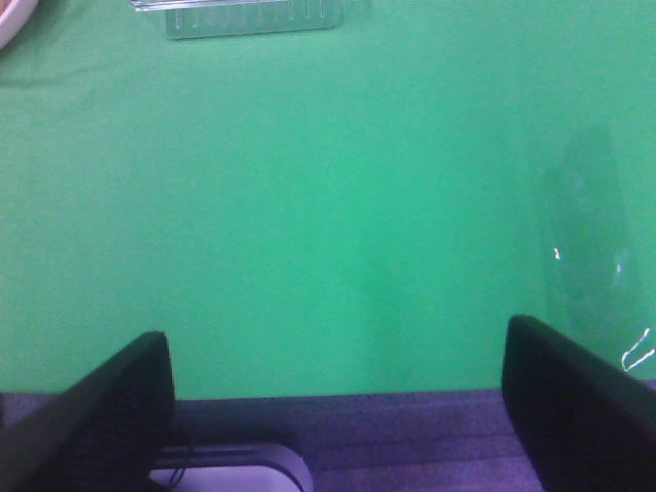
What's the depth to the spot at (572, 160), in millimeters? 332 millimeters
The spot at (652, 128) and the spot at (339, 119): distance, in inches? 7.9 inches
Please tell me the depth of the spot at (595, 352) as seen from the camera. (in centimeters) 31.0 centimeters
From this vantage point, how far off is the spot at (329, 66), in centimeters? 35.0 centimeters
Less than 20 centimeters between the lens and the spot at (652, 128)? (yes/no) No
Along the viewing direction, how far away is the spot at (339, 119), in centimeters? 34.3 centimeters
